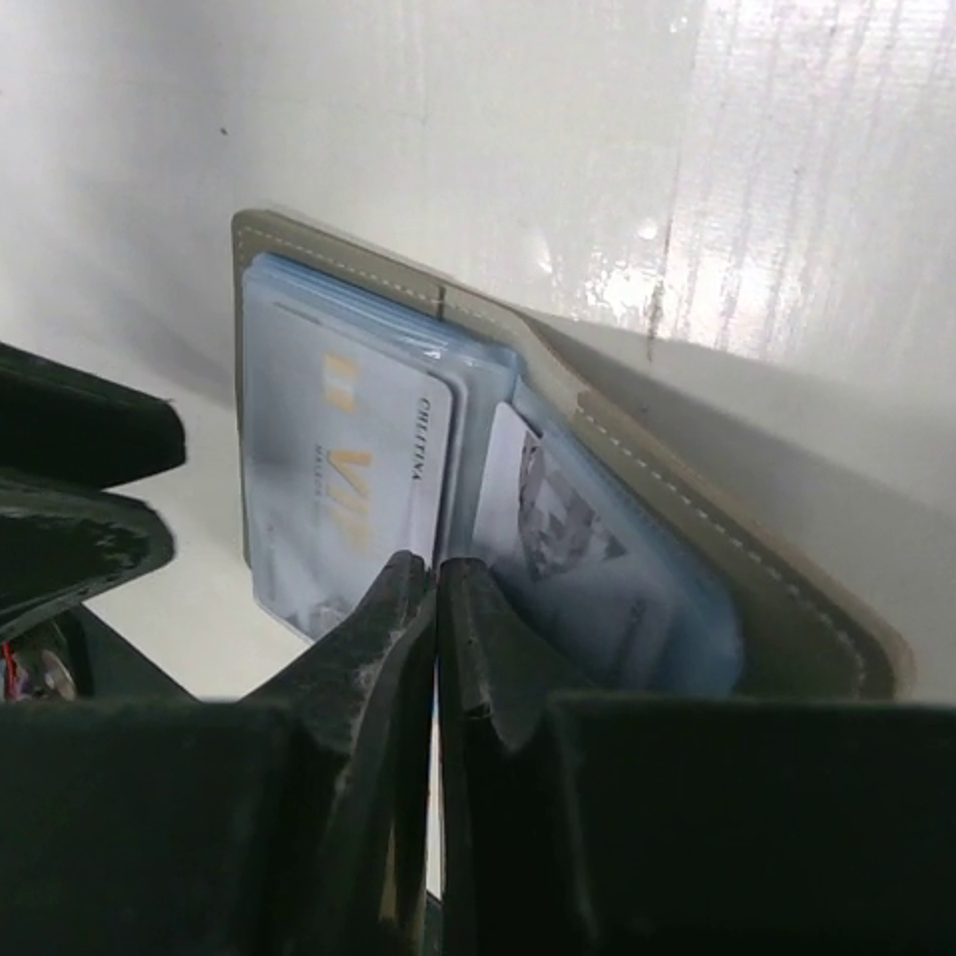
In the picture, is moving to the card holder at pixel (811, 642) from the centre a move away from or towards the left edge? Away from
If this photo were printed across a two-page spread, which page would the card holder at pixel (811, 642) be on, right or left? Right
